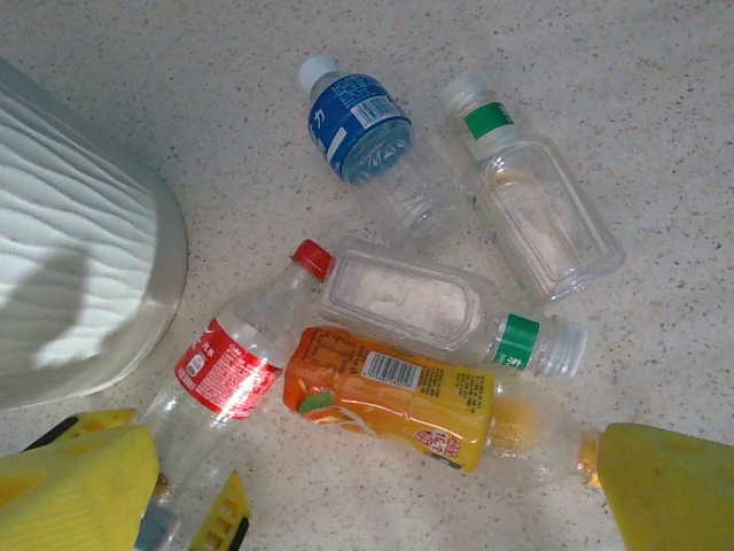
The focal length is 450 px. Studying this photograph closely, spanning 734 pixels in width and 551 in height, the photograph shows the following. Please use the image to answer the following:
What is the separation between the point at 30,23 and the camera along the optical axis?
456 millimetres

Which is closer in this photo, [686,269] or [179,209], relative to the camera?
[686,269]

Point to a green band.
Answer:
(517,341)

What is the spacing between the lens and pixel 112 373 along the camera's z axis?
33.8 centimetres

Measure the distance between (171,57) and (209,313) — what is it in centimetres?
24.5

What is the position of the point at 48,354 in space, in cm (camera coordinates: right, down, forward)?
(-18.7, 4.3, 26.0)

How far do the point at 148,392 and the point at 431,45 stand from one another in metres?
0.362

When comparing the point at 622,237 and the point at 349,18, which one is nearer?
the point at 622,237

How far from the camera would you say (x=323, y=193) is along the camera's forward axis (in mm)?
359

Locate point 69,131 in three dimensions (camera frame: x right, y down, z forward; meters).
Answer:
(-0.178, -0.088, 0.264)

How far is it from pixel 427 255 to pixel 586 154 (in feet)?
0.447

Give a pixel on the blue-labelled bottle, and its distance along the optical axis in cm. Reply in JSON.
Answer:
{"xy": [361, 132], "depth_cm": 29.3}

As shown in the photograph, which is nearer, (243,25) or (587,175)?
(587,175)

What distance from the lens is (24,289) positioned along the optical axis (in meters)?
0.226

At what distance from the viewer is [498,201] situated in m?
0.278

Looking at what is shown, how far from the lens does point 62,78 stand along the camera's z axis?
1.428 ft

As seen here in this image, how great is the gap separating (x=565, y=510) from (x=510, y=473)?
52 millimetres

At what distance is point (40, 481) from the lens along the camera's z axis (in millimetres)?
68

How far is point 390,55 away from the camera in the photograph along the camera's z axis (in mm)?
368
